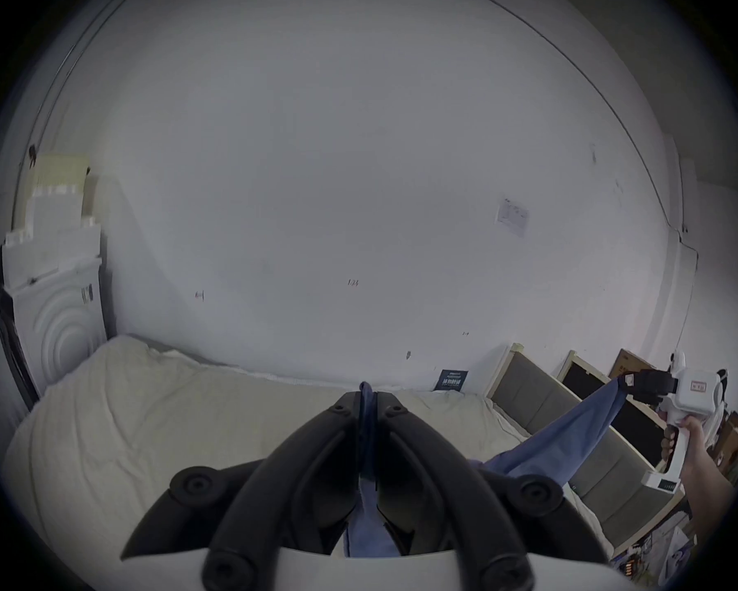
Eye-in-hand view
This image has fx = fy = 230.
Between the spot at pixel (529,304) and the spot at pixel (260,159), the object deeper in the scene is the spot at pixel (529,304).
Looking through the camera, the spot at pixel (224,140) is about 0.664 metres away.
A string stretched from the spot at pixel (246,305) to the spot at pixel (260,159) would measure 0.575 metres.
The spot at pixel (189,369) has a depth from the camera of 0.711 metres.
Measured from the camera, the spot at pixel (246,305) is 0.865 metres away.
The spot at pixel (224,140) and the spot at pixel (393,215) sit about 0.753 metres from each other.
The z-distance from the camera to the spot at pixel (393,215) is 0.868 metres.
